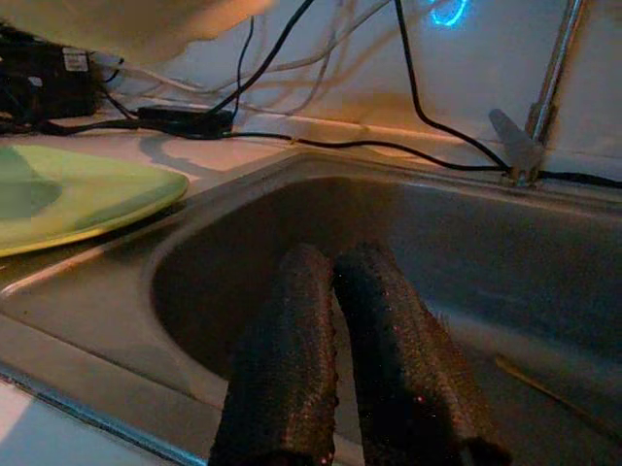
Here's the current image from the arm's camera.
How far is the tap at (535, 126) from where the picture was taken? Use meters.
Roughly 0.431 meters from the viewpoint.
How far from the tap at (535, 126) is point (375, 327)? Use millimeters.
Looks like 454 millimeters.
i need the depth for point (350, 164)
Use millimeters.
It's about 469 millimeters away.
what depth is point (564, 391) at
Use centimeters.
It's 40.5 centimeters away.
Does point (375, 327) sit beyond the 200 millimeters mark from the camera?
No.
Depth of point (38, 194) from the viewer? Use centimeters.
That's 28.6 centimeters.
